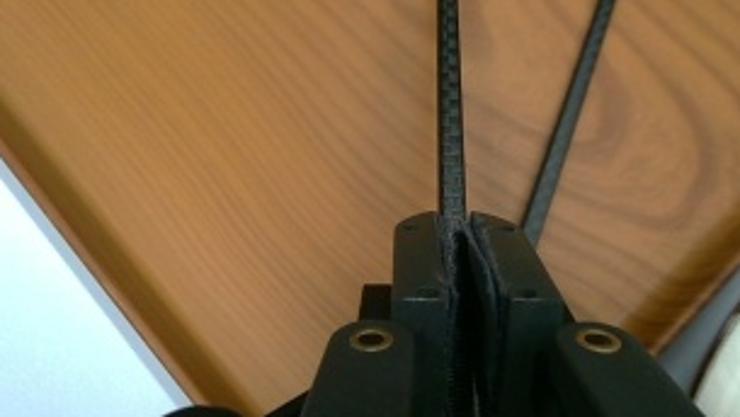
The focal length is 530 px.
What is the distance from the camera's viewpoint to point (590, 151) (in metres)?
0.145

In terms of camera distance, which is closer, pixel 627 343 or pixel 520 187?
pixel 627 343

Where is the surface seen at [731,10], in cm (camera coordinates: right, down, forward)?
(11.1, -6.1, 15.7)

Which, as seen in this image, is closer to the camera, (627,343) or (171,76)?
(627,343)

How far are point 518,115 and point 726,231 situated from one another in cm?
6.5

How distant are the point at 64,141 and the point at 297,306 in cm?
8.0

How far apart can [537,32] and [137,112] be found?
11.8cm

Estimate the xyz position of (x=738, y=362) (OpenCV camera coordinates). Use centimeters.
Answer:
(8.2, 3.4, 10.9)

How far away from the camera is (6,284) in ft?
0.460

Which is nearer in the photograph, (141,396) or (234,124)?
(141,396)

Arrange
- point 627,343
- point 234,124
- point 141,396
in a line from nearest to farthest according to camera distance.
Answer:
1. point 627,343
2. point 141,396
3. point 234,124

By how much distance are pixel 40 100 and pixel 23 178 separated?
0.029 metres

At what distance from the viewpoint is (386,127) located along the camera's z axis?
0.149 meters

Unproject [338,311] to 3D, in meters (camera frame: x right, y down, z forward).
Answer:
(-0.008, 0.026, 0.135)

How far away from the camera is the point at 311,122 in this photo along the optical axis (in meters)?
0.150

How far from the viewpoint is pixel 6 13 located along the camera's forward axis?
0.540 ft

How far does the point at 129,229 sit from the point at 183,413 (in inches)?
3.64

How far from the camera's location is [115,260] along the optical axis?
14.0cm

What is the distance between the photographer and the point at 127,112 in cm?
15.3

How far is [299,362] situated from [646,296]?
0.091 meters

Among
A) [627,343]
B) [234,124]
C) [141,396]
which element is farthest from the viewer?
[234,124]

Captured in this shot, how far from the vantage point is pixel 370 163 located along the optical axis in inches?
5.75

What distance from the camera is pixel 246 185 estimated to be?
0.478 feet
